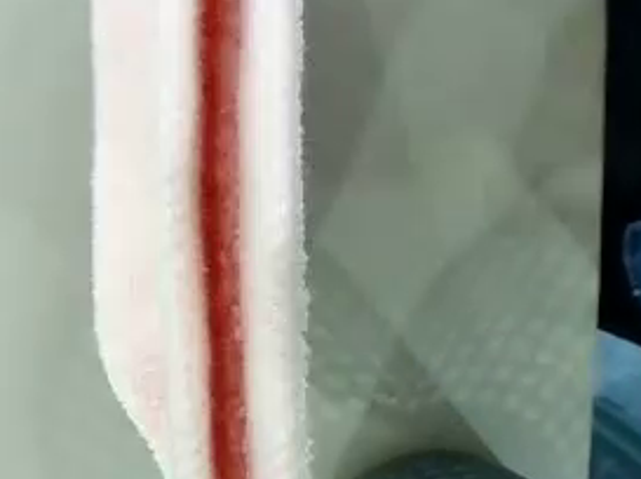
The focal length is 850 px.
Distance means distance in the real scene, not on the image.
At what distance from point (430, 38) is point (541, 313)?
213mm

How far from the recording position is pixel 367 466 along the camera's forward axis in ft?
1.941

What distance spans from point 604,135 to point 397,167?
16.2 cm

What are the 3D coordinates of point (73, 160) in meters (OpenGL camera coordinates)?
(-0.160, 0.054, -0.538)

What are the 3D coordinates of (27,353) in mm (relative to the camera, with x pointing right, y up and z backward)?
(-198, -71, -544)

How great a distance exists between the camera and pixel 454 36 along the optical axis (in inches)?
22.51

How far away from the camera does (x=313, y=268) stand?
572 millimetres

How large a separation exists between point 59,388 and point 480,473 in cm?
28.6

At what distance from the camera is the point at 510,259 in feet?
1.953

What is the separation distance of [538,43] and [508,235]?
0.461 feet

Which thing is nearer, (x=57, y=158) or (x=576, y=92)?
(x=57, y=158)

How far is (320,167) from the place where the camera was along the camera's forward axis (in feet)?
1.859

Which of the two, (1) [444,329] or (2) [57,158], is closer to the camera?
(2) [57,158]

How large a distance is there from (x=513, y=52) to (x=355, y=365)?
24.5 cm

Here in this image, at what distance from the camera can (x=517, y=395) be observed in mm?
608

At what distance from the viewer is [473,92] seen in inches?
22.74

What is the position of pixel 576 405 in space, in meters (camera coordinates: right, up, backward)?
(0.194, -0.124, -0.617)

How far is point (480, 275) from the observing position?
1.946 ft

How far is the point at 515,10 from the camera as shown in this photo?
0.577m
